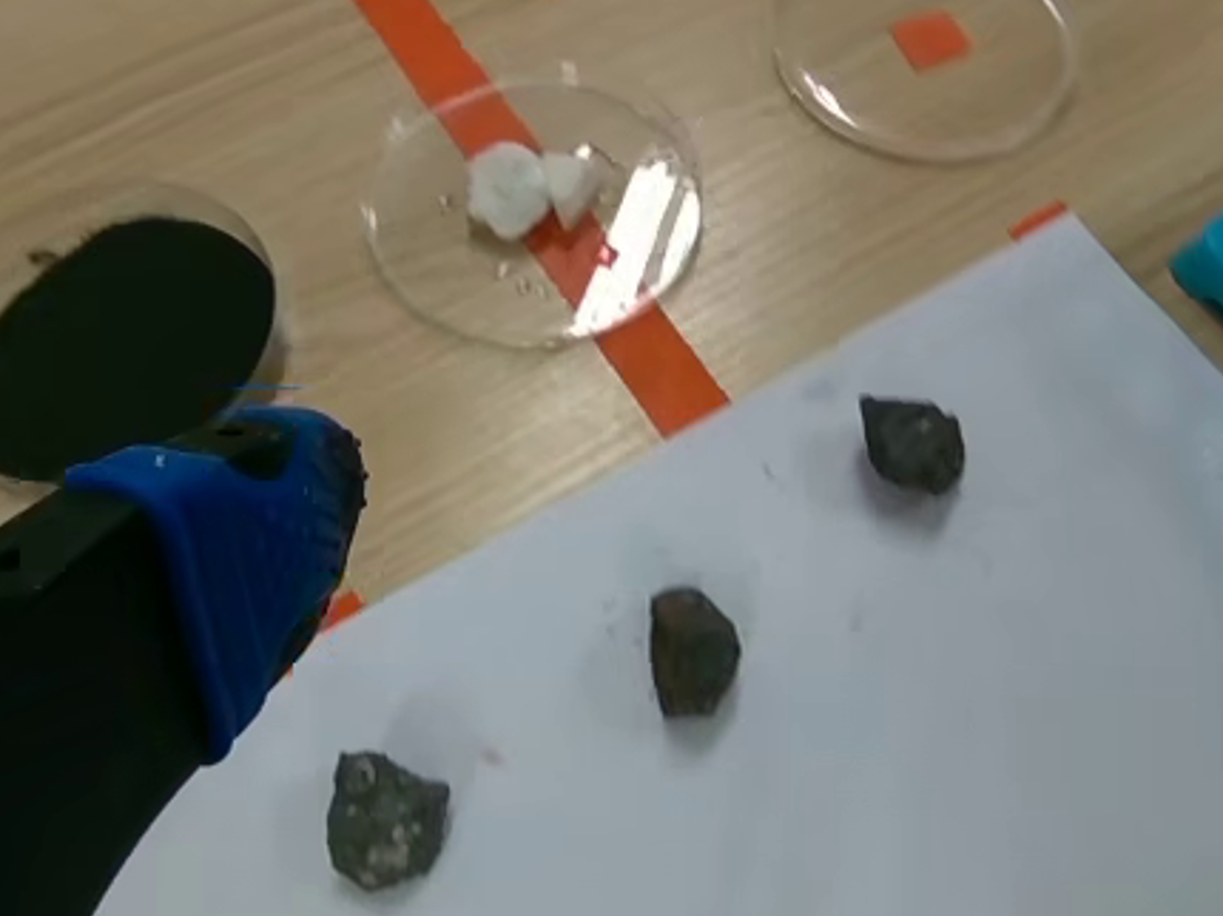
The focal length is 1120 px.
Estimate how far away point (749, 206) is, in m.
0.31
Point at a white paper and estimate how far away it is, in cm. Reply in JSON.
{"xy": [1002, 846], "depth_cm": 23.7}
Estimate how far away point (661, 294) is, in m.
0.30
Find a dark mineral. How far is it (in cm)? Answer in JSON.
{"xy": [388, 817], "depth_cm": 21.9}
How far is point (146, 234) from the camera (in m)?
0.30
